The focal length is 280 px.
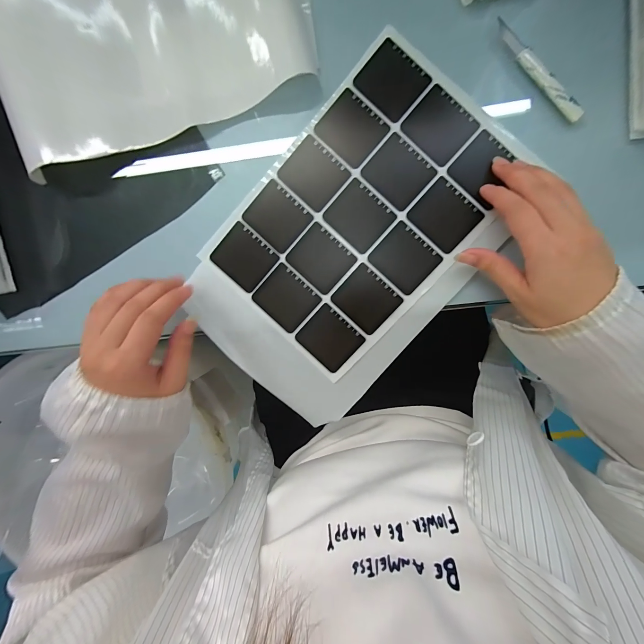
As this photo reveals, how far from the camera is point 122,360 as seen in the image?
0.688ft

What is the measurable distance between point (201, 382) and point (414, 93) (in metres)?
0.531

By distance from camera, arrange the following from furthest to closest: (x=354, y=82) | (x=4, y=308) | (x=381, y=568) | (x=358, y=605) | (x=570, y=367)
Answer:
(x=4, y=308) → (x=354, y=82) → (x=570, y=367) → (x=381, y=568) → (x=358, y=605)

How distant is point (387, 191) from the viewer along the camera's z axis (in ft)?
0.866

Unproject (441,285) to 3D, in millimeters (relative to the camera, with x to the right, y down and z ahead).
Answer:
(115, -35, 268)

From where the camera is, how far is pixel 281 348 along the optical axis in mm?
283

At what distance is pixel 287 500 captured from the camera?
258 millimetres

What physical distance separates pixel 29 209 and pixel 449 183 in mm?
456

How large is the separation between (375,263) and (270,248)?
104mm

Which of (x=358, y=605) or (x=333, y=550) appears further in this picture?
(x=333, y=550)

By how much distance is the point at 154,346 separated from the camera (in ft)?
0.739

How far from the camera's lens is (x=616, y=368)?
20.1 cm

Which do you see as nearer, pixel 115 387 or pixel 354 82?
pixel 115 387

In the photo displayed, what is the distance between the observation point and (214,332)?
0.281 meters

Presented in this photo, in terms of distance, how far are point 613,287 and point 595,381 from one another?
7.4 centimetres

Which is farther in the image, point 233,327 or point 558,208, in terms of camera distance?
point 233,327

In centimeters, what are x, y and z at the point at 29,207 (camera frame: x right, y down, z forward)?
(-33.5, -13.1, 32.1)

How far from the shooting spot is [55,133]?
0.830ft

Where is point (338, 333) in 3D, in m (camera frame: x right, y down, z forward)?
(0.016, 0.011, 0.281)

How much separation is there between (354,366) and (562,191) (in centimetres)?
22.1

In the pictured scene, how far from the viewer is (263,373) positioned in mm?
284

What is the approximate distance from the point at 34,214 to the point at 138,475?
323mm

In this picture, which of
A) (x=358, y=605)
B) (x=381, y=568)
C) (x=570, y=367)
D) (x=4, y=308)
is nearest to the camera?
(x=358, y=605)
